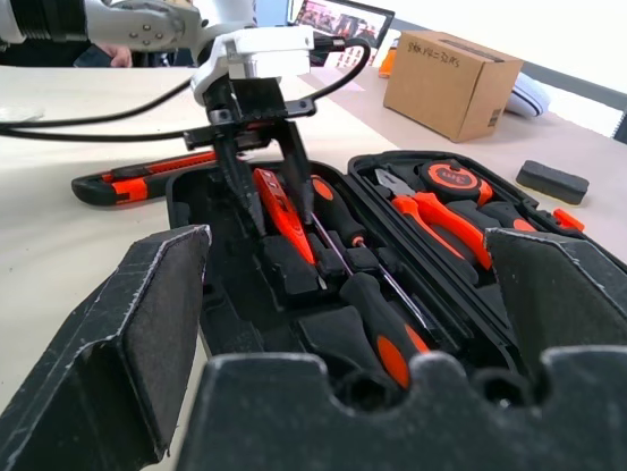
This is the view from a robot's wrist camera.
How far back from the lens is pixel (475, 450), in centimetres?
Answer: The camera is 4.0 centimetres from pixel (475, 450).
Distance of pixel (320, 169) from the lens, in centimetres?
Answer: Somewhere near 37.1 centimetres.
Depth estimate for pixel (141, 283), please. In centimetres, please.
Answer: Close to 6.6 centimetres.
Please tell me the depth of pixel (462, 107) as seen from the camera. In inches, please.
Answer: Maybe 21.3 inches.
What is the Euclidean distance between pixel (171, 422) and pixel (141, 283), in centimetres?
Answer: About 2.4 centimetres, straight-line.
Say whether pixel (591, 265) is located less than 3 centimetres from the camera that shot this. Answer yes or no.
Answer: no
